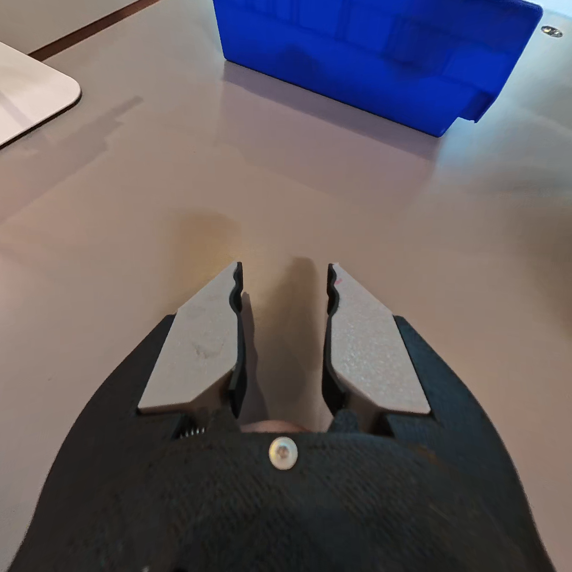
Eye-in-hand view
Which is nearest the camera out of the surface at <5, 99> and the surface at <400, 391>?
the surface at <400, 391>
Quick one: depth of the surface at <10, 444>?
12.6 cm
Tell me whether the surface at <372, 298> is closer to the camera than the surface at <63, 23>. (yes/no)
yes
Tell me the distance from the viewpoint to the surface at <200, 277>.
17.3 cm
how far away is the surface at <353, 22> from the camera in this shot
20.7 cm
